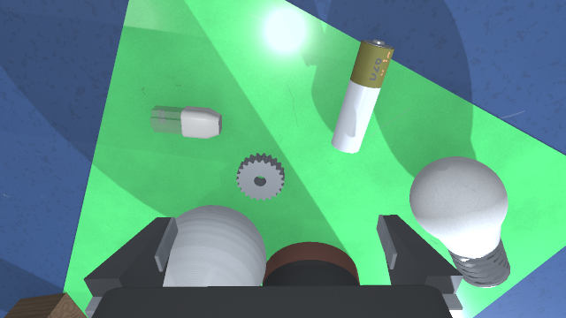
1. Which of the battery @ (362, 94) or the gear @ (259, 184) is the shorter distance from the camera? Format: JSON
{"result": "battery"}
2. What distance is the bulb @ (464, 215) from the camera at? In cm, please. Roughly is fine. Format: JSON
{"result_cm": 14}
3. From the camera, how far is the ball @ (216, 250)? In cm, please. Roughly is fine. Format: JSON
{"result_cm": 15}
4. Depth reading at the surface at (390, 97)? In cm, please. Roughly is fine. Format: JSON
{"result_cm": 16}
5. Which of these is closer to the viewer: the surface at (374, 34) or the surface at (163, 170)? Format: JSON
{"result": "surface at (374, 34)"}
6. How far from the camera would you say the plug @ (187, 121) is? In cm, please. Roughly is fine. Format: JSON
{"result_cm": 15}
7. From where this photo was taken, how far away is the surface at (85, 238)? In cm, please. Roughly is fine. Format: JSON
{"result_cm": 21}
8. Check whether the distance from the camera to the surface at (101, 55) exceeds 8 cm. Format: JSON
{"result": true}
